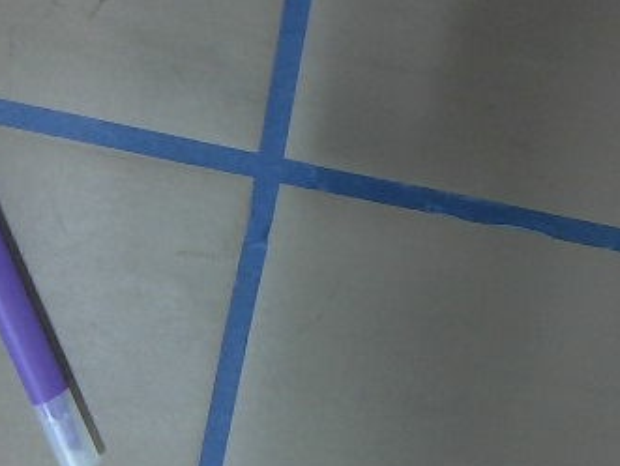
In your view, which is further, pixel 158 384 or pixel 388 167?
pixel 158 384

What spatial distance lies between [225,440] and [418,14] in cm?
19.6

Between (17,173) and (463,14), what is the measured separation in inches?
7.20

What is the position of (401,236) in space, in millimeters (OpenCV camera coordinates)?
(38, 2, 358)

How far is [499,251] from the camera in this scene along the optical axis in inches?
14.18

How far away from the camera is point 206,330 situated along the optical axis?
1.206 feet

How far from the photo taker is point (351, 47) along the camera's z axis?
0.339 m

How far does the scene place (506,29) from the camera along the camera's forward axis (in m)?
0.337

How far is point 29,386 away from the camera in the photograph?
0.360m

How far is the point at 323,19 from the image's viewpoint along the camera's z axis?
1.102 feet

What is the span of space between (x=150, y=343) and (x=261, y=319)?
46 mm

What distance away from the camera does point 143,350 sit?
0.370 metres

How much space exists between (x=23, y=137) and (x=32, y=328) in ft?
0.245

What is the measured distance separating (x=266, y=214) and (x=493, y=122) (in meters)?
0.099

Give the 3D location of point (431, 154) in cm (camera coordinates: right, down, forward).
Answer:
(4.9, -3.2, 34.9)

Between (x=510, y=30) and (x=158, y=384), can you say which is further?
(x=158, y=384)

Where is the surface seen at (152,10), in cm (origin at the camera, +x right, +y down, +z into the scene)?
(-5.8, -8.4, 33.5)

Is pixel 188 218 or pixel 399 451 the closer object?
pixel 188 218

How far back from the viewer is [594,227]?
14.09 inches

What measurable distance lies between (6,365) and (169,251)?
0.267 ft

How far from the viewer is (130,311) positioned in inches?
14.37
